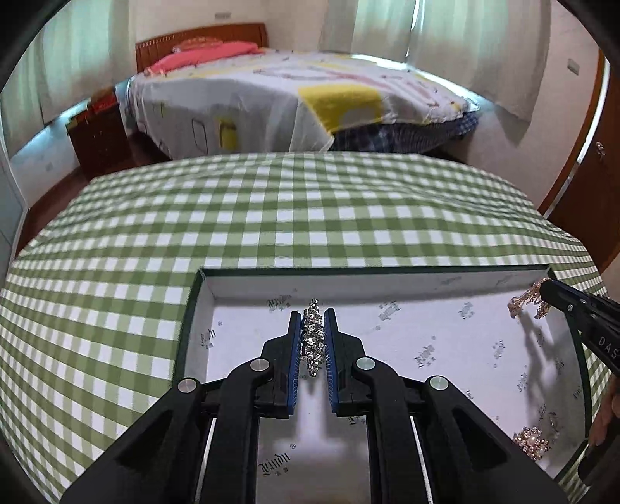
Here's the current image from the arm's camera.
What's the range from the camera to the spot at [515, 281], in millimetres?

Maybe 169 mm.

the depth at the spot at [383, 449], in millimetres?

The depth is 40 mm.

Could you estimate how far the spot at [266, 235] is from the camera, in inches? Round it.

8 in, roughly.

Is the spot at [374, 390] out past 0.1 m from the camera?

no

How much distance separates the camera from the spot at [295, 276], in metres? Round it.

It's about 0.14 m away.

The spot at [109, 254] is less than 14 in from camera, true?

yes

